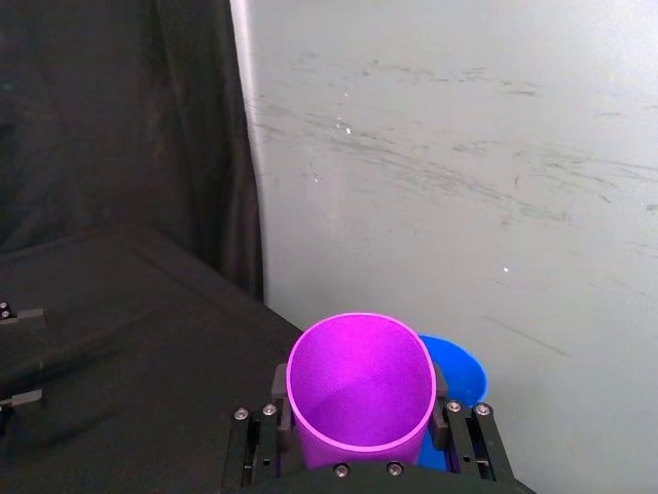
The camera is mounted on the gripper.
**Question:** From this vantage point, how far off is the purple cup @ (360, 382)?
[A] 0.25 meters
[B] 0.17 meters
**Answer:** B

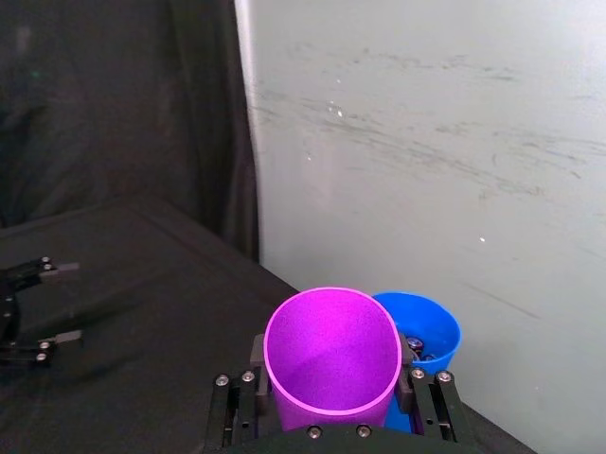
**Question:** From this vantage point, how far off is the blue cup @ (430, 325)?
[A] 1.14 meters
[B] 2.46 meters
[C] 0.25 meters
[D] 0.53 meters
**Answer:** C

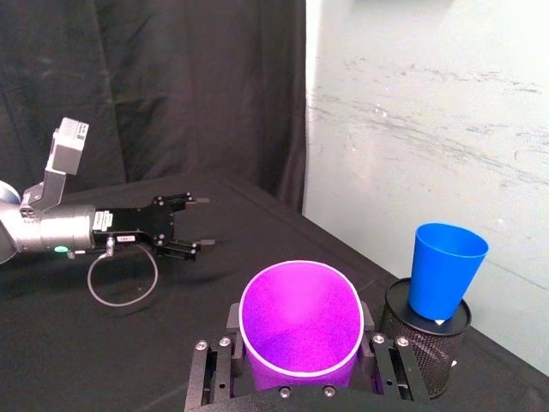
**Question:** From this vantage point, how far off is the spot at pixel (432, 369)?
[A] 0.52 meters
[B] 0.34 meters
**Answer:** B

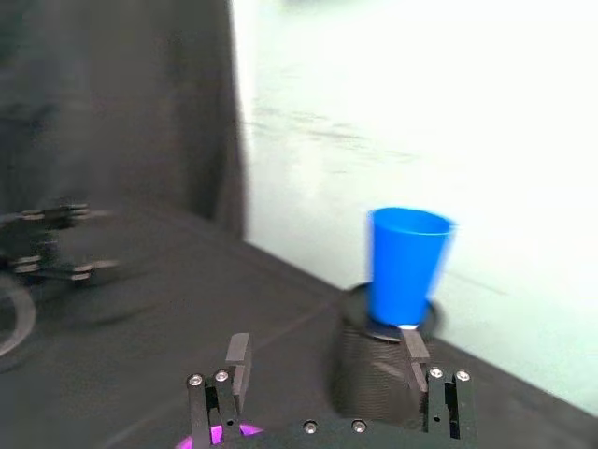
**Question:** From this vantage point, how far off is the blue cup @ (406, 267)?
[A] 0.06 meters
[B] 0.26 meters
[C] 0.09 meters
[D] 0.15 meters
**Answer:** B

